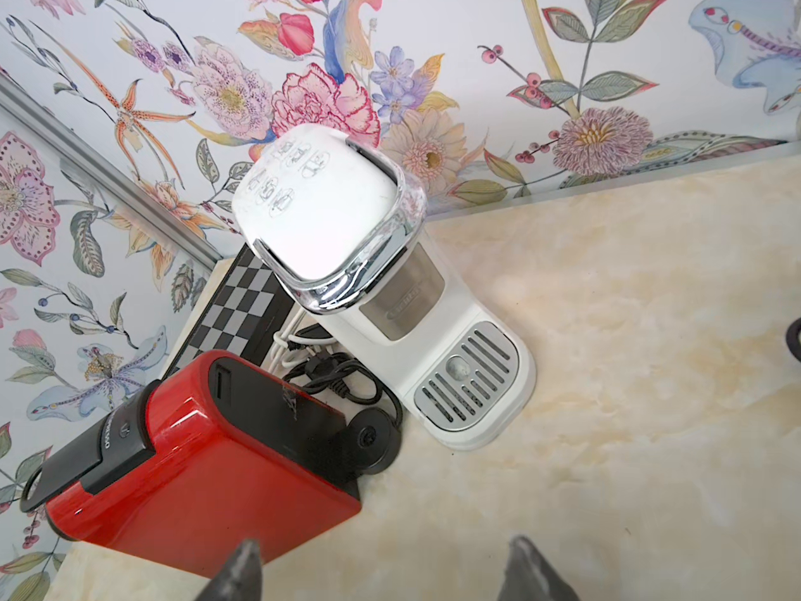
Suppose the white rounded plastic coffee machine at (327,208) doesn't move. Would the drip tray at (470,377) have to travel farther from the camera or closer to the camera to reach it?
closer
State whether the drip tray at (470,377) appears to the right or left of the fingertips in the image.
right
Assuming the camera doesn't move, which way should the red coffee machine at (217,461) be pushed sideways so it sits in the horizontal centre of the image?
right
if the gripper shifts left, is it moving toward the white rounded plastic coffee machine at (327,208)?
yes
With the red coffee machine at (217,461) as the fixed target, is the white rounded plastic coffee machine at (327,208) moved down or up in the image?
down
